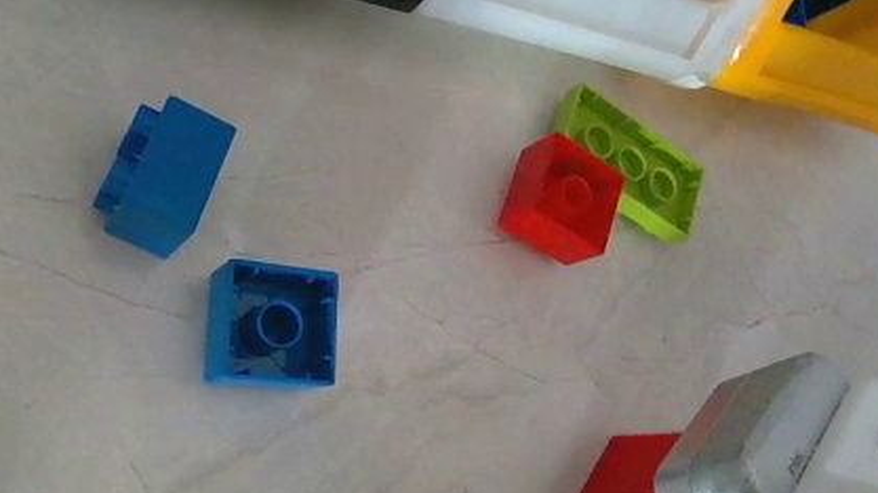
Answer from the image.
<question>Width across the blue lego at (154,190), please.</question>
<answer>Something like 2.7 centimetres.</answer>
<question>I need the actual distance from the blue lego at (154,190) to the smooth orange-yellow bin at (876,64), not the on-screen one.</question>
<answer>About 29.0 centimetres apart.</answer>
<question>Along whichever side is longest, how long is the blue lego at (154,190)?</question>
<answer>4.0 centimetres end to end.</answer>
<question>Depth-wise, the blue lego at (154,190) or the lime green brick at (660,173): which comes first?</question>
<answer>The blue lego is nearer the lens.</answer>
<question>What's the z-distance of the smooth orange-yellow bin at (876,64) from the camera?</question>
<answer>Close to 32.3 centimetres.</answer>
